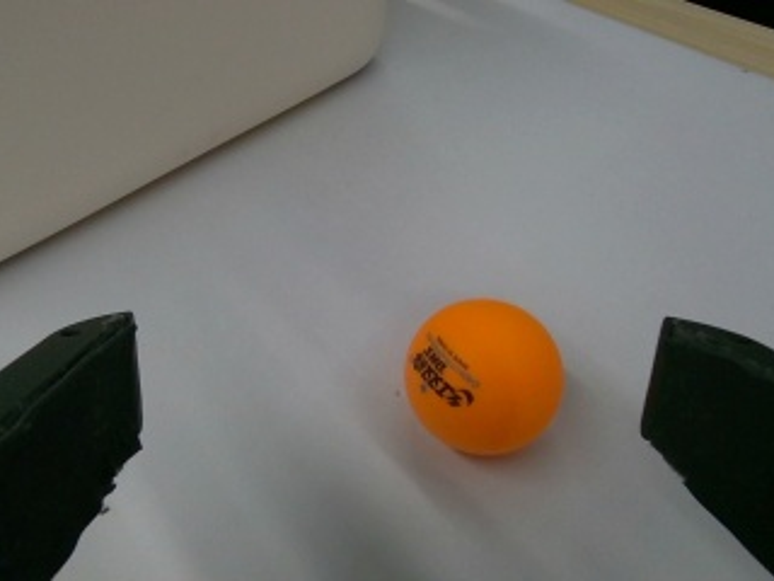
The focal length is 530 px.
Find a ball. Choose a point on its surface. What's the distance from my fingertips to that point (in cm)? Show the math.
Where the fingertips would meet: at (379, 321), depth ≈ 11.2 cm
Ball: at (487, 376), depth ≈ 12.1 cm
Forward = object depth − fingertip depth = 12.1 − 11.2 = 0.9 cm
Right of the fingertips ≈ 2.6 cm
Down from the fingertips ≈ 1.3 cm
Total distance = √(forward² + right² + down²) = √(0.9² + 2.6² + 1.3²) = 3.0 cm
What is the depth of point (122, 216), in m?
0.21
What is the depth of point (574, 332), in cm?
16.7
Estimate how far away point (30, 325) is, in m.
0.18
